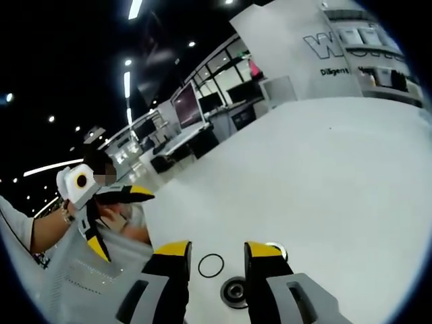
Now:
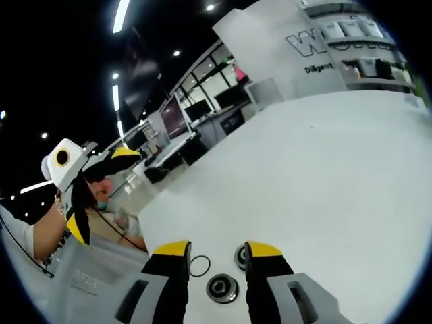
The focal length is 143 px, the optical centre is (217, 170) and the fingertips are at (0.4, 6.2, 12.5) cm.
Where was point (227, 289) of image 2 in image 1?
[243, 294]
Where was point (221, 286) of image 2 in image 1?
[239, 290]
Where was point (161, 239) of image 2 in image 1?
[167, 233]
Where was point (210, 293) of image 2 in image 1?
[224, 297]
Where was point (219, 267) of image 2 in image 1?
[234, 268]
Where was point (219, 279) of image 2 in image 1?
[236, 282]
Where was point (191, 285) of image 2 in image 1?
[196, 285]
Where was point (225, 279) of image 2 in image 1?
[242, 283]
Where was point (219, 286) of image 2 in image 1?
[235, 290]
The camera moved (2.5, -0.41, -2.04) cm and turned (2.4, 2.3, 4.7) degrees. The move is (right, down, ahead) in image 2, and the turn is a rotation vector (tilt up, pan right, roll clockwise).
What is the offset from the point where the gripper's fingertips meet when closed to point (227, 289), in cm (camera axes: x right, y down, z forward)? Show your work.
Same point in image 1: (243, 294)
Lens distortion: too large to triangulate
Depth ≈ 13.1 cm
Right of the camera ≈ 1.1 cm
Down from the camera ≈ 14.7 cm
Offset = (right, down, depth) − fingertips = (1.1, 14.7, 13.1) − (0.4, 6.2, 12.5) = (0.7, 8.5, 0.6) cm
Is that point where the fingertips would close? no
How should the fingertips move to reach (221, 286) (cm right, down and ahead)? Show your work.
Same point in image 1: (239, 290)
Lens distortion: too large to triangulate
Depth ≈ 13.8 cm
Right of the camera ≈ 0.5 cm
Down from the camera ≈ 14.7 cm
Offset = (right, down, depth) − fingertips = (0.5, 14.7, 13.8) − (0.4, 6.2, 12.5) = (0.1, 8.5, 1.3) cm
Is that point where the fingertips would close? no
